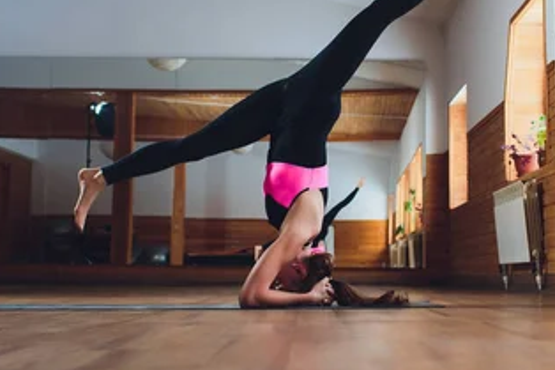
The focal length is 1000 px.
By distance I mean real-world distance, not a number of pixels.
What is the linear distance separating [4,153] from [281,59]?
5.76 meters

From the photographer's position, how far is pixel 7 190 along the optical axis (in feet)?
47.8

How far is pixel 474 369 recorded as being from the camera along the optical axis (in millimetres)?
1236

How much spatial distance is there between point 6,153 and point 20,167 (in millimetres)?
397

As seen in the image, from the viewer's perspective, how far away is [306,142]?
3.92 metres

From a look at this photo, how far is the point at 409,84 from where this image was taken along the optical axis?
12063mm

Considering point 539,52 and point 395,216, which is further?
point 395,216

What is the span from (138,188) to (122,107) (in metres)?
2.65

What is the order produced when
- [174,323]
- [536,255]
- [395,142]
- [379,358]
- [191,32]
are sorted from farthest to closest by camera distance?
1. [395,142]
2. [191,32]
3. [536,255]
4. [174,323]
5. [379,358]

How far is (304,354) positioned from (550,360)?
362 mm

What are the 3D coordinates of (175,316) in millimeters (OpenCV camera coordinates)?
(-317, 410, 3196)

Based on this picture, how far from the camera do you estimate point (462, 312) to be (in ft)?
10.9

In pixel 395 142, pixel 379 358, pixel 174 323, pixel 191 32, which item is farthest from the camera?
pixel 395 142

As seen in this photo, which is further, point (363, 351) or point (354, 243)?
point (354, 243)

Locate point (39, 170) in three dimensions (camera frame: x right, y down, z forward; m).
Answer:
(-3.51, -0.22, 15.11)

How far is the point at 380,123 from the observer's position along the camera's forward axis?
1546 cm

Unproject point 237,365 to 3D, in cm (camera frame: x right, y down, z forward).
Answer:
(-5, 23, 131)

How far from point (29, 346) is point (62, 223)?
513 inches

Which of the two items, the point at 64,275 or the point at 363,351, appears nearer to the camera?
the point at 363,351

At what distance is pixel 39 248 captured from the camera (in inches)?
570

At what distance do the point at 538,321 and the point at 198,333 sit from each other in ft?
3.05

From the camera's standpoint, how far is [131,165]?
13.9 feet

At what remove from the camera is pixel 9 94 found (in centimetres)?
1296
